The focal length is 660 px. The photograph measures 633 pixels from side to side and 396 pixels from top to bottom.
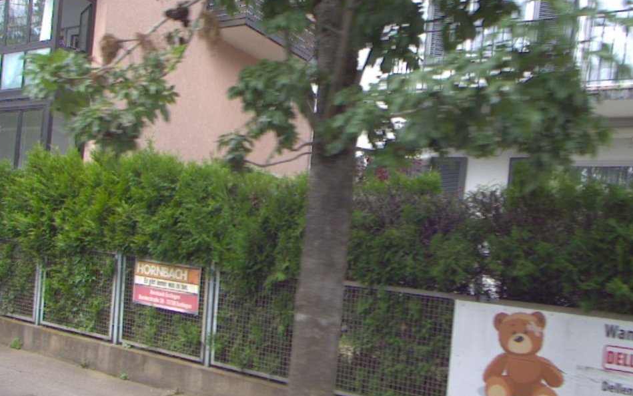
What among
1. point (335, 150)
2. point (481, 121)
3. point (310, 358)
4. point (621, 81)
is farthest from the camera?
point (310, 358)

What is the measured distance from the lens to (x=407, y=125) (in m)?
2.21

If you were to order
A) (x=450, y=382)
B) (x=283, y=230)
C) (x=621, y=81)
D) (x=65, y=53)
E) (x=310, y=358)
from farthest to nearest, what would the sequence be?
1. (x=283, y=230)
2. (x=450, y=382)
3. (x=310, y=358)
4. (x=65, y=53)
5. (x=621, y=81)

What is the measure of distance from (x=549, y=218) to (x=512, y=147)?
2.66m

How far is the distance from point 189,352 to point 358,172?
459cm

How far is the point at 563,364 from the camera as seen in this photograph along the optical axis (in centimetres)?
482

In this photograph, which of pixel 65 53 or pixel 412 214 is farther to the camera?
pixel 412 214

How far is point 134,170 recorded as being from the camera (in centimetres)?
722

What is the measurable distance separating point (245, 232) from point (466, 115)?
4.42 meters

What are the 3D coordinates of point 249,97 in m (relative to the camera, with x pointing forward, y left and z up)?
(2.45, 0.24, 0.34)

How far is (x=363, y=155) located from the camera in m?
2.50

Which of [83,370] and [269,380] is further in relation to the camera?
[83,370]

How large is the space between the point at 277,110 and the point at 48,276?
6.74 meters

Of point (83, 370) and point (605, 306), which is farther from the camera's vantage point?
point (83, 370)

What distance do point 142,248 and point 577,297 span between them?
4.48 m

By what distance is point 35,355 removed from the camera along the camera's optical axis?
7.98 meters

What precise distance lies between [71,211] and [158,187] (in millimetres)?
1573

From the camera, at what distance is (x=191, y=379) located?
6.65 m

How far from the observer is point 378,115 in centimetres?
223

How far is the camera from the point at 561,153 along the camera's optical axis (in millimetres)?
2596

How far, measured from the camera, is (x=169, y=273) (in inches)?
277

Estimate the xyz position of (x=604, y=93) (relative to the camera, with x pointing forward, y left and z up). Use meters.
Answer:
(2.24, -0.95, 0.32)

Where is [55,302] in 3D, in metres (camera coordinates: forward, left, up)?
(8.07, 3.25, -1.24)
